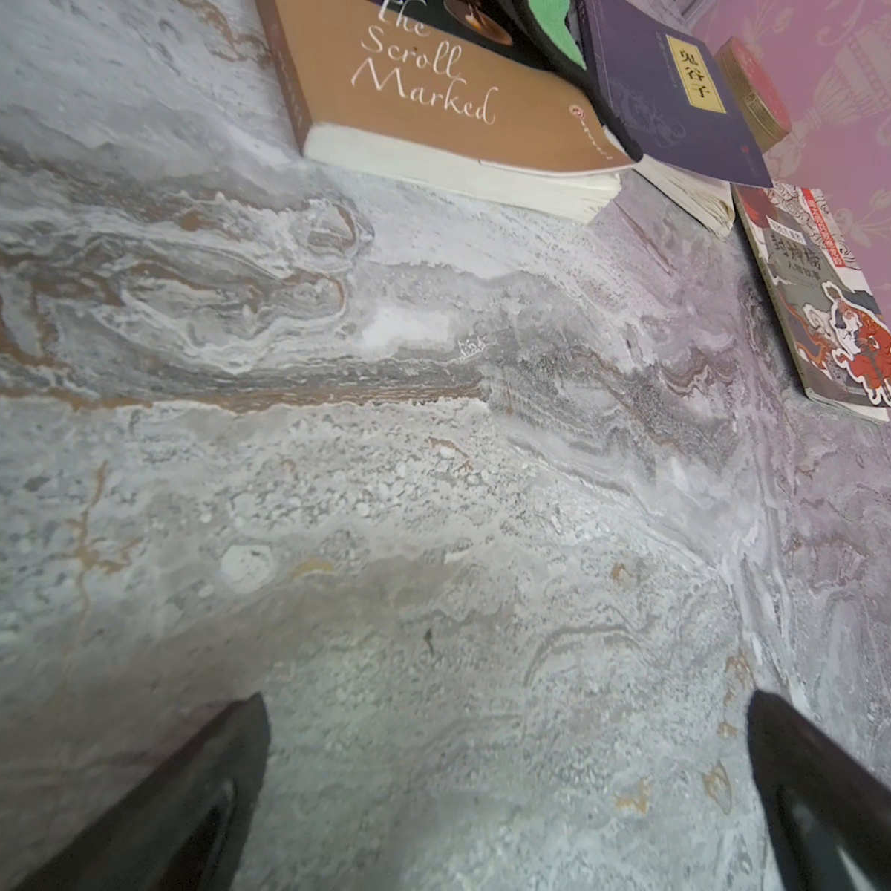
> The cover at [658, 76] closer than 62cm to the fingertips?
Yep
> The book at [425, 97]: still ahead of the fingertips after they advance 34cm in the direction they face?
Nope
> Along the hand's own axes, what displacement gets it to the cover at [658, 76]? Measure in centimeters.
Right 11.0cm, up 14.4cm, forward 37.1cm
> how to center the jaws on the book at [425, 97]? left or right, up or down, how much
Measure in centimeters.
Left 3.0cm, up 11.0cm
